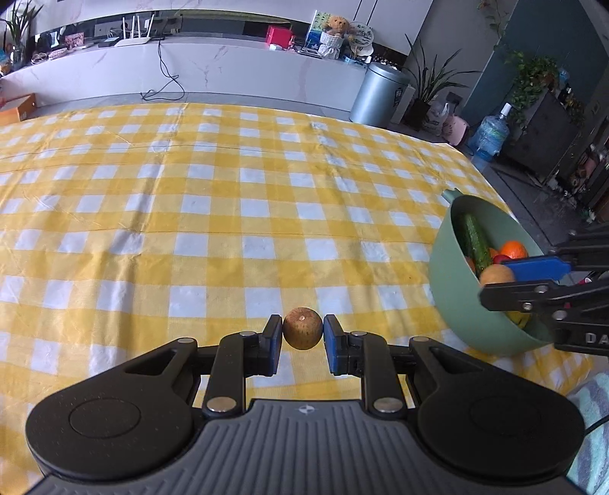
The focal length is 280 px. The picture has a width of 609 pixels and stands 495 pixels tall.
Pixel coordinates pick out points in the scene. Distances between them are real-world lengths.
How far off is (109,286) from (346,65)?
1728mm

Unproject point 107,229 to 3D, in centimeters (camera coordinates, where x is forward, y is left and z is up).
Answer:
(22.5, 19.1, 2.4)

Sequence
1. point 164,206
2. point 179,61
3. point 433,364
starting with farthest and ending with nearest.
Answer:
point 179,61, point 164,206, point 433,364

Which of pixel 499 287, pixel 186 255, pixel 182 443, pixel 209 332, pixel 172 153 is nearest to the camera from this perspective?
pixel 182 443

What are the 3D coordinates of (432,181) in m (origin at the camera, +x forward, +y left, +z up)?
(0.458, -0.225, 0.130)

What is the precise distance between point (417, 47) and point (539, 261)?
7.033ft

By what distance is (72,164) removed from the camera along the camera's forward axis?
10.29 inches

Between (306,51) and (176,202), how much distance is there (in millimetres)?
1605

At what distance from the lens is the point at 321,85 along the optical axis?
4.885ft

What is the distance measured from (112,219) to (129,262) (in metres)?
0.062

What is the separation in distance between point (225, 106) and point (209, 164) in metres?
0.185

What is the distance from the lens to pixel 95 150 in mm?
287

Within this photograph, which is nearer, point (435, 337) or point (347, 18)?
point (435, 337)

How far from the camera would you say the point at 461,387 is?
6.1 centimetres

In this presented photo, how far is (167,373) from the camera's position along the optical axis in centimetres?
6.9

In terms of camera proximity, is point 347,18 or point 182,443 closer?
point 182,443

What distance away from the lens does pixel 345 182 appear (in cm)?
37.2

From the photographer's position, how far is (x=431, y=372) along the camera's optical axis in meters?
0.072

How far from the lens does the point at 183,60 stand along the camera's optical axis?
3.821ft

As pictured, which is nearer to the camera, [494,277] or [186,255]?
[494,277]

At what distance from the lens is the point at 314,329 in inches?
5.69

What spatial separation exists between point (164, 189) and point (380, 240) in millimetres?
248

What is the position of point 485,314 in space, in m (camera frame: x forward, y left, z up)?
(0.198, -0.149, -0.050)
